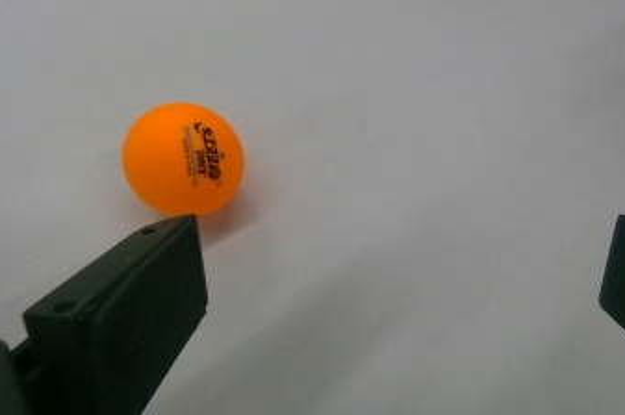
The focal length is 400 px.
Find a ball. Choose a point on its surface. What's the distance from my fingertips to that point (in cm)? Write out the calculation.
Where the fingertips would meet: at (395, 229), depth ≈ 11.2 cm
Ball: at (184, 160), depth ≈ 12.6 cm
Ahead = object depth − fingertip depth = 12.6 − 11.2 = 1.4 cm
Right of the fingertips ≈ -6.5 cm
Down from the fingertips ≈ -2.2 cm
Total distance = √(ahead² + right² + down²) = √(1.4² + (-6.5)² + (-2.2)²) = 7.0 cm
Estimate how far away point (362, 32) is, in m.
0.224
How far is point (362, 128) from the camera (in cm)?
18.9
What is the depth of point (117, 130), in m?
0.170
